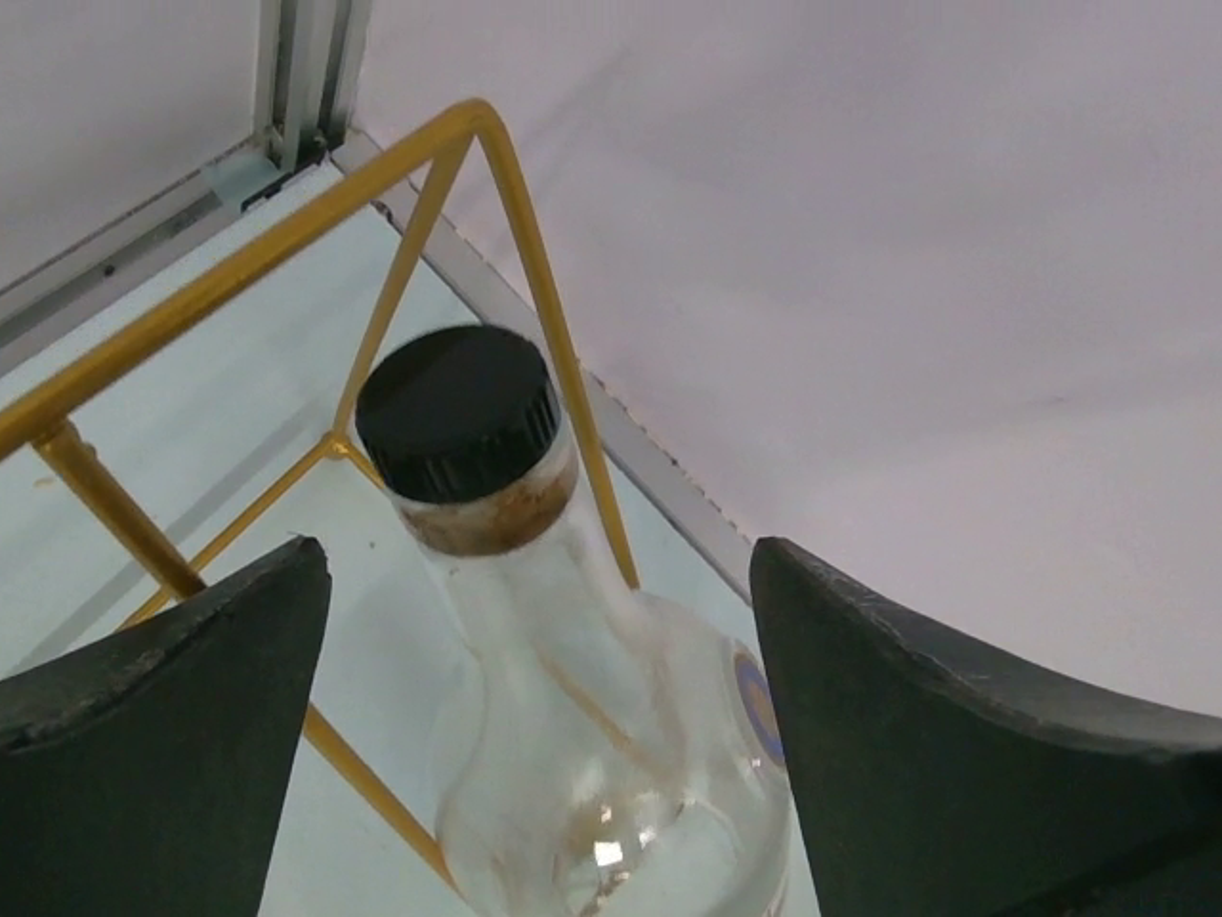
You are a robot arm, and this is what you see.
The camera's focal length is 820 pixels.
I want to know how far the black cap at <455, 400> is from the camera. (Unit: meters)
The black cap at <455, 400> sits about 0.112 m away.
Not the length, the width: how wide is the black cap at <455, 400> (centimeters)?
Approximately 2.7 cm.
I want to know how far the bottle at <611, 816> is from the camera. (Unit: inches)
6.9 in.
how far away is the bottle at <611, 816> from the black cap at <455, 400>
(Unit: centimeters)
Estimated: 10.9 cm.
